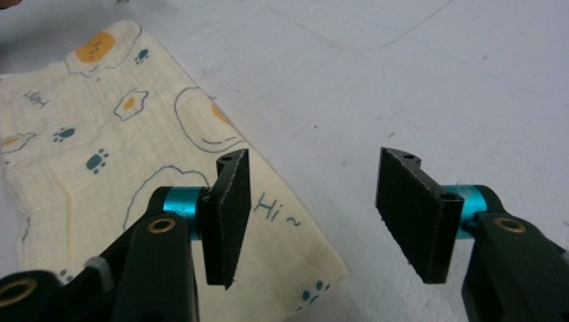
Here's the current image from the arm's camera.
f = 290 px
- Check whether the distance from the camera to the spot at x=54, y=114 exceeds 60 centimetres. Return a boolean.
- False
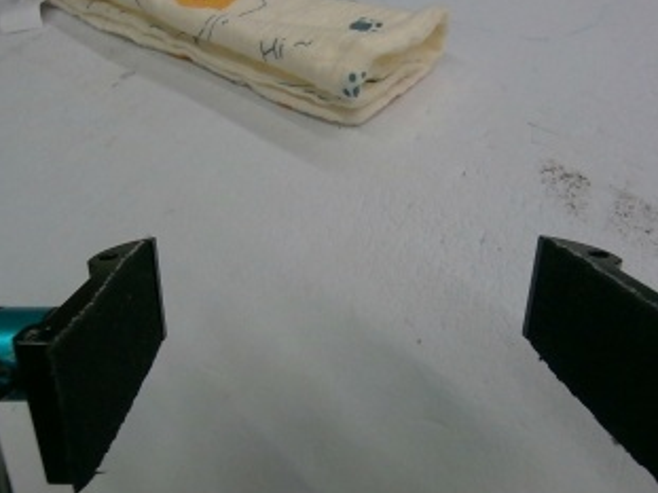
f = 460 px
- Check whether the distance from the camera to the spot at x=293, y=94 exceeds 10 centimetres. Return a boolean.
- True
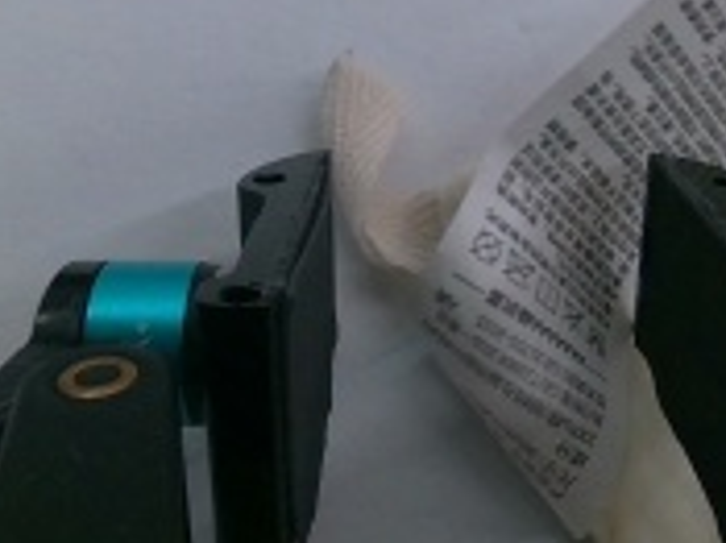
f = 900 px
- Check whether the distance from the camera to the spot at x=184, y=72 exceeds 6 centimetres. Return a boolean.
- True
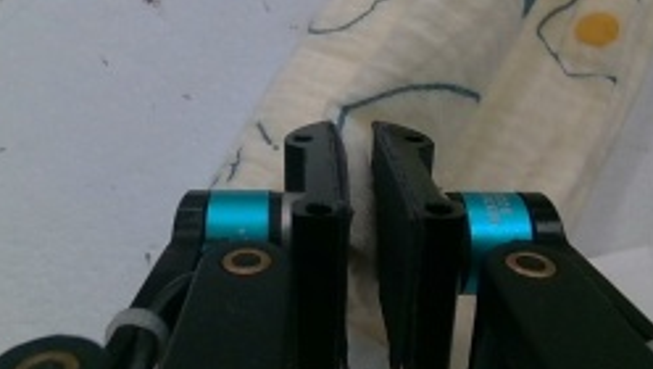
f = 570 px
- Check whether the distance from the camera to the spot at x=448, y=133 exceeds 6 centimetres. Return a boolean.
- True
